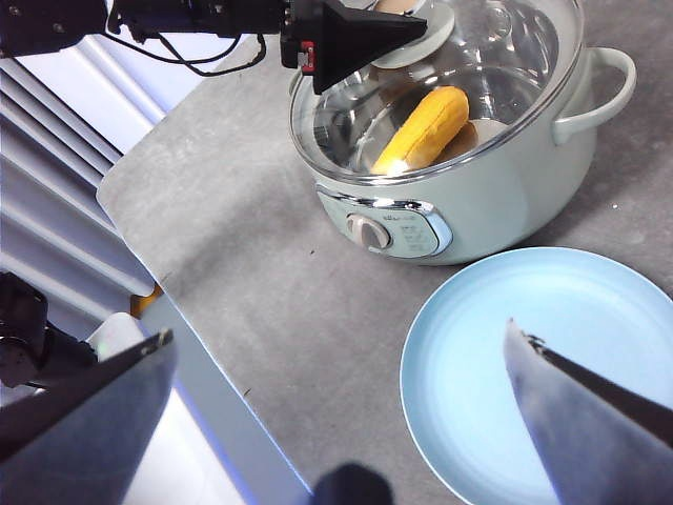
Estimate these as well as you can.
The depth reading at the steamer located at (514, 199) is 35.1 cm.
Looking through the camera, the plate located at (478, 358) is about 37.4 cm away.
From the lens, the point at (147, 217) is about 68.6 cm away.
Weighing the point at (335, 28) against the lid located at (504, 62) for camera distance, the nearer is the point at (335, 28).
